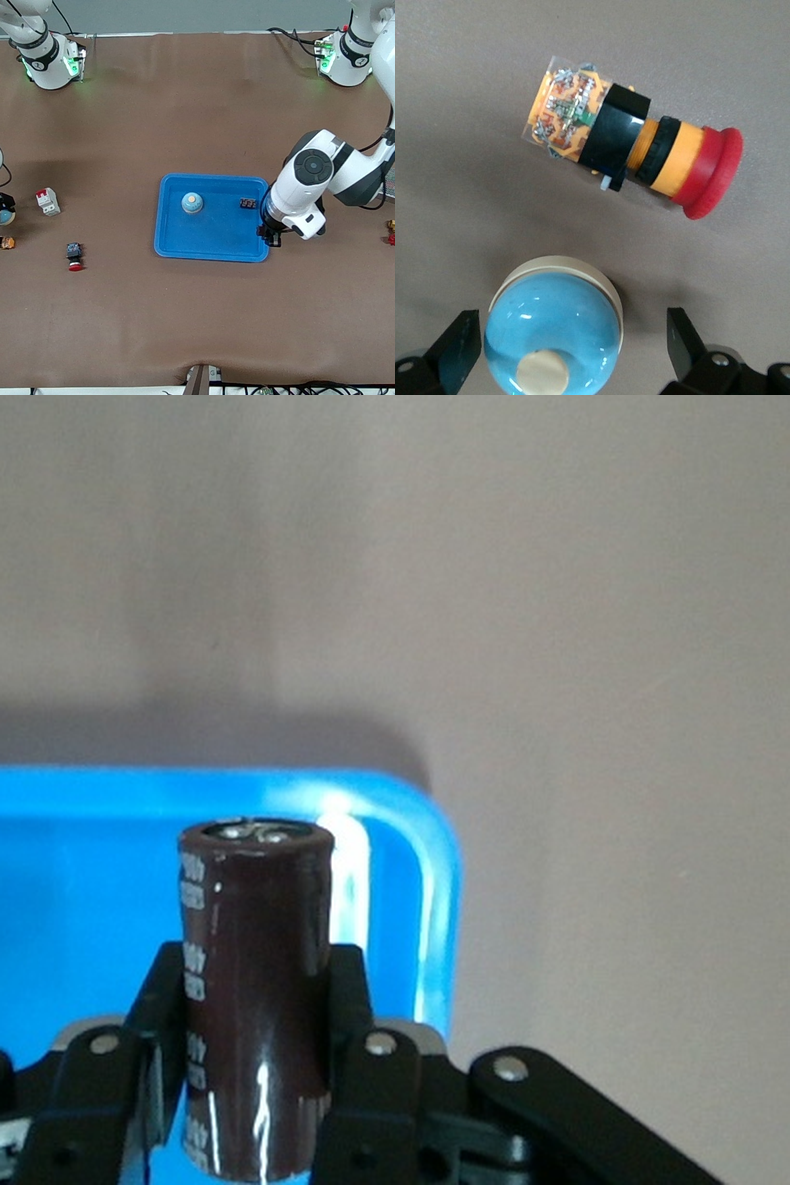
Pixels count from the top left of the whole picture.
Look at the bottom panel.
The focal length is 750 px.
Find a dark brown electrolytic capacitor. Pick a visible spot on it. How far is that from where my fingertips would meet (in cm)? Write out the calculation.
Where the fingertips would meet: pixel (259, 1013), depth ≈ 16.4 cm
Dark brown electrolytic capacitor: pixel (253, 993), depth ≈ 13.1 cm
Forward = object depth − fingertip depth = 13.1 − 16.4 = -3.3 cm
Right of the fingertips ≈ 0.1 cm
Down from the fingertips ≈ -1.6 cm
Total distance = √(forward² + right² + down²) = √((-3.3)² + 0.1² + (-1.6)²) = 3.7 cm
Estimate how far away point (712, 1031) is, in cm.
30.1
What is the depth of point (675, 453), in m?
0.246
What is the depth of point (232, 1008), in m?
0.131
